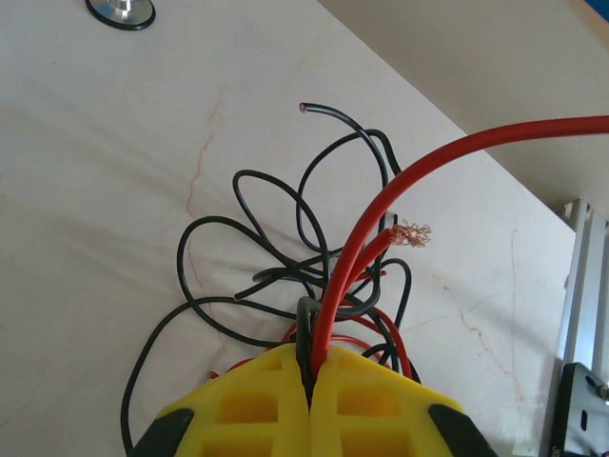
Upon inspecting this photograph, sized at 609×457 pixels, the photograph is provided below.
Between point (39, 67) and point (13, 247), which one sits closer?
point (13, 247)

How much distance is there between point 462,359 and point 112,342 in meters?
0.224

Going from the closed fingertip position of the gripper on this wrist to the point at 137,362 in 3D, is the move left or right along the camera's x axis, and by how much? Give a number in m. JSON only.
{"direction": "left", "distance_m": 0.083}

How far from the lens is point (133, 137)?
0.232 meters

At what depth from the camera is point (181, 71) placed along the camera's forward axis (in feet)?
0.882

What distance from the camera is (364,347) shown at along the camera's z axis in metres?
0.233

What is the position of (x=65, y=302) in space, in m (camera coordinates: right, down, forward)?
(-0.117, 0.036, 0.180)

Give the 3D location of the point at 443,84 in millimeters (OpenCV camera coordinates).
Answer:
(160, -165, 429)

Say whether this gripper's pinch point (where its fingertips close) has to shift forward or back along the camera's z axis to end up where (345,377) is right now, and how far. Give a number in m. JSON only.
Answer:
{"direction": "back", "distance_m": 0.019}

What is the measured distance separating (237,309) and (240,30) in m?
0.235

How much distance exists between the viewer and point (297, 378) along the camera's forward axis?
0.241ft

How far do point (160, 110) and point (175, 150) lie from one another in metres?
0.032

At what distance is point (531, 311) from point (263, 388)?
31.4 cm

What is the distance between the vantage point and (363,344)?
0.761 ft

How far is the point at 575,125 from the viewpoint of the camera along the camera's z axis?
6.5cm

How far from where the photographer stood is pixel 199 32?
29.3cm

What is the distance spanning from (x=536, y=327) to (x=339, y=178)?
20.5cm

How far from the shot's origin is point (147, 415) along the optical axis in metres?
0.174

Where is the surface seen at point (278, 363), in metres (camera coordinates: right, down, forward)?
(-0.006, 0.029, 0.081)

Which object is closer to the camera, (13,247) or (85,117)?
(13,247)

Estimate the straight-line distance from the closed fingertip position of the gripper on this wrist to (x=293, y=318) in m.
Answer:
0.128

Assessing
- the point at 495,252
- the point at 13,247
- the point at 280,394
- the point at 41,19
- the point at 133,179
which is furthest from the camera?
the point at 495,252

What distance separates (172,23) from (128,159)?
13.1 cm

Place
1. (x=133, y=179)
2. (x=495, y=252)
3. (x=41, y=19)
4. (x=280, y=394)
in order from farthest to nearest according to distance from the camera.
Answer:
(x=495, y=252), (x=41, y=19), (x=133, y=179), (x=280, y=394)

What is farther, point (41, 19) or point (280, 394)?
point (41, 19)

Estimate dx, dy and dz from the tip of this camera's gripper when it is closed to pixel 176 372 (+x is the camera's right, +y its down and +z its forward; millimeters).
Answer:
(-66, 38, 93)

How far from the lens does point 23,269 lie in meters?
0.179
